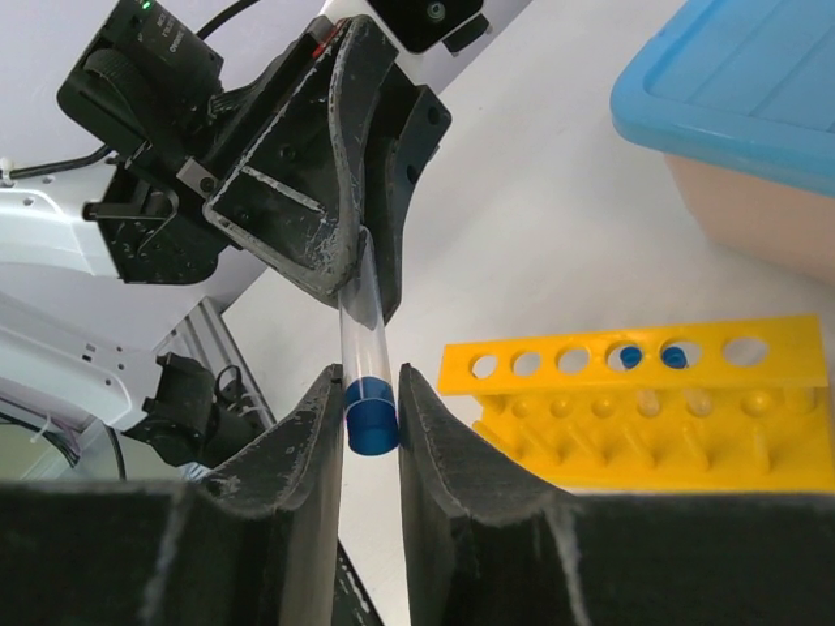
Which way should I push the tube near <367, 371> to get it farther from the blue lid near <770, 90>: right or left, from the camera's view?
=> left
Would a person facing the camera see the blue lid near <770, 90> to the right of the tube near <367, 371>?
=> no
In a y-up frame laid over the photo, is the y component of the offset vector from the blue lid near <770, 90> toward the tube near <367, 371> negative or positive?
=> negative
